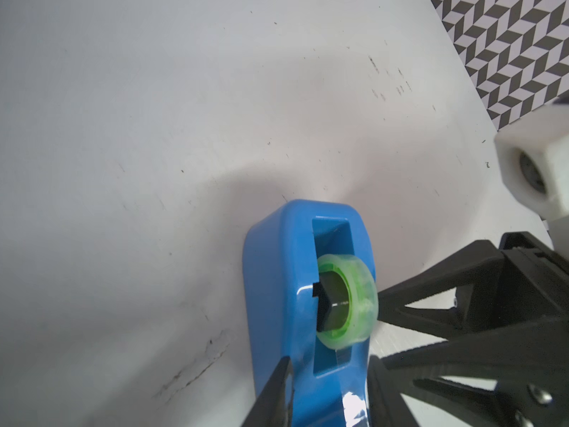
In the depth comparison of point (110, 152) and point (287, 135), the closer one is point (110, 152).
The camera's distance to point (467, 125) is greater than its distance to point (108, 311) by 0.249 meters.
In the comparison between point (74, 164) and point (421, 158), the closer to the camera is point (74, 164).
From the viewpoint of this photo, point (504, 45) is 0.427 meters away.
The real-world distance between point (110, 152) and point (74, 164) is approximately 0.014 meters.
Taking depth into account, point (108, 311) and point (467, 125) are 0.473 meters apart.
